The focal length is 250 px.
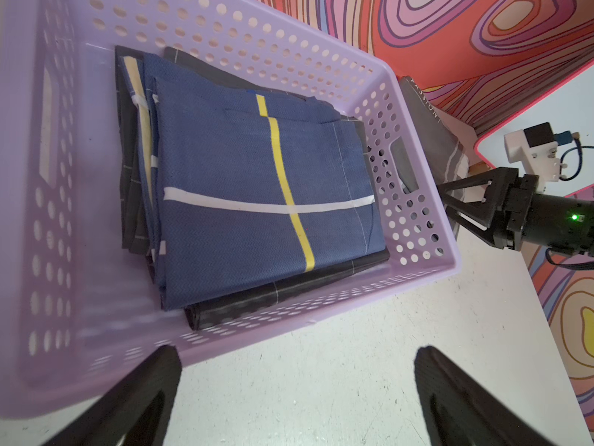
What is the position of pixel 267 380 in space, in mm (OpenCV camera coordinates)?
(-24, 121, 207)

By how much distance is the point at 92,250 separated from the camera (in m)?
0.171

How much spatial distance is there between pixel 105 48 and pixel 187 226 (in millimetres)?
184

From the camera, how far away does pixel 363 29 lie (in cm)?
43.4

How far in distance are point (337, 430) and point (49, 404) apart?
0.216m

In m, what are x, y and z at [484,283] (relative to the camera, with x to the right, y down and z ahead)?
(0.332, 0.100, 0.444)

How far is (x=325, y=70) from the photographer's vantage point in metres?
0.298

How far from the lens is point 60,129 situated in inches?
5.75

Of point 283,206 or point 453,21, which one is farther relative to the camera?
point 453,21

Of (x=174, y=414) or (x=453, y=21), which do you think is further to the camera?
(x=453, y=21)

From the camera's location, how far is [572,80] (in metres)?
0.367

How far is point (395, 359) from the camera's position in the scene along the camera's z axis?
28.4 centimetres

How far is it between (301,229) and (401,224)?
15.5 centimetres

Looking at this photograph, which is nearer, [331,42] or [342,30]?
[331,42]

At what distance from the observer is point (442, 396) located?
8.0cm

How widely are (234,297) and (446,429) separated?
143mm

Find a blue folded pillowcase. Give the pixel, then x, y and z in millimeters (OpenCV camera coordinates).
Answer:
(247, 193), at (-40, -22, 201)

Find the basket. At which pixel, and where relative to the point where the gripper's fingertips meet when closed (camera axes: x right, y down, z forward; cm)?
[247, 42], offset (-4.9, -21.6, 14.7)

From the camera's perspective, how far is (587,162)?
46.6cm
